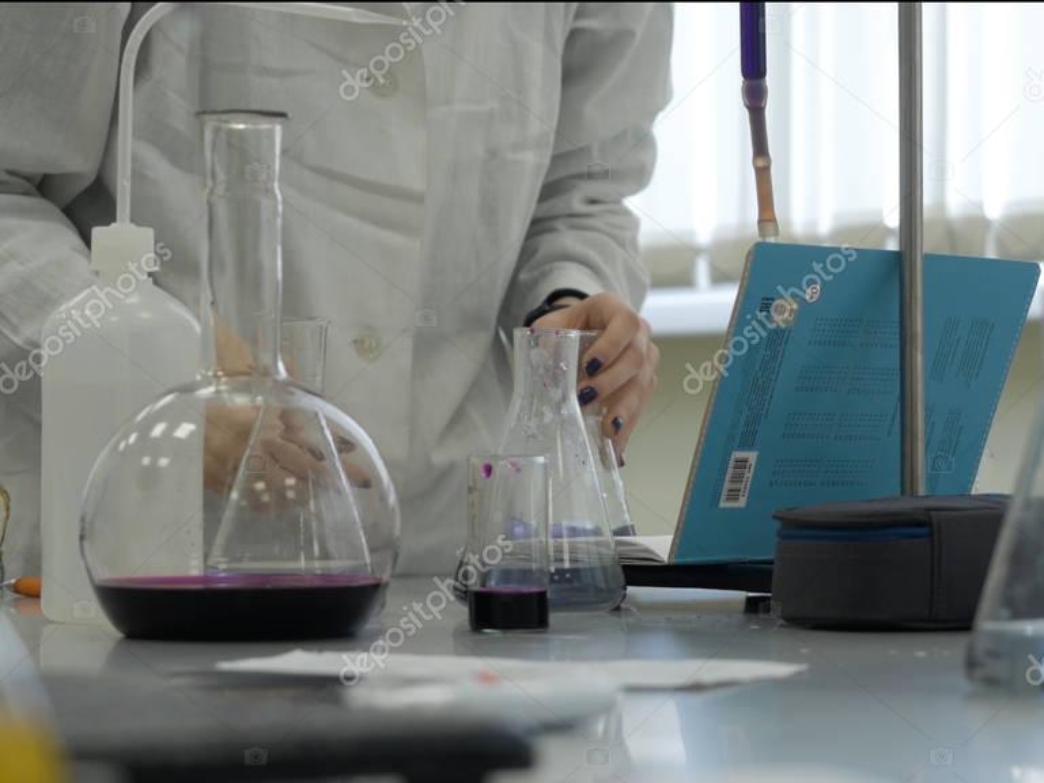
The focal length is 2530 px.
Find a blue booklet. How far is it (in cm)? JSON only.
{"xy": [839, 388], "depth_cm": 133.4}
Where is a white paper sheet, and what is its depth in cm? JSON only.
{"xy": [518, 670], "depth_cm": 96.5}
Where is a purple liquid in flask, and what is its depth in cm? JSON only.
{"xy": [239, 605], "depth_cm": 109.2}
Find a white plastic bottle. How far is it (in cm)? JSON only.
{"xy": [99, 400], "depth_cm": 120.2}
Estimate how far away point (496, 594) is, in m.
1.157
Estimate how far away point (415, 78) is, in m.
1.885
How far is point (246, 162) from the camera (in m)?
1.088
